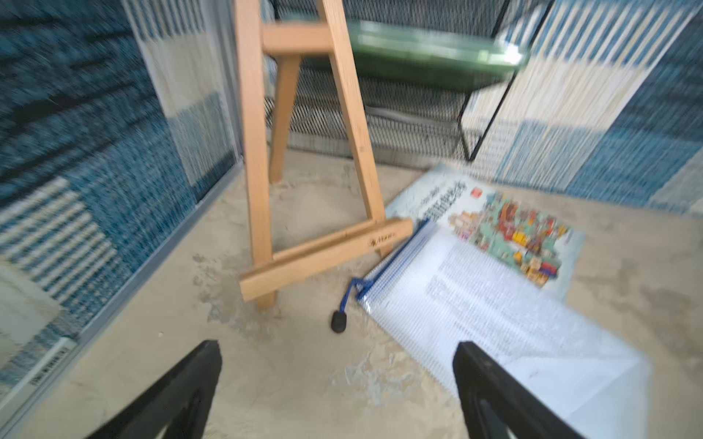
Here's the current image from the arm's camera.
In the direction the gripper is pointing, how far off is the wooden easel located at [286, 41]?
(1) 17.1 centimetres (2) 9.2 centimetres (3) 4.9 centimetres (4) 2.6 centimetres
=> 1
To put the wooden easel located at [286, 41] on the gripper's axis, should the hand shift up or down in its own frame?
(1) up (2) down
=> 1
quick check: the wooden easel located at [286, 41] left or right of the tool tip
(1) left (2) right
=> 1
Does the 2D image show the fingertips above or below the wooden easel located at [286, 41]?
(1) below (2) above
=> 1
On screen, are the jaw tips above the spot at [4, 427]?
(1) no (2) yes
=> 2
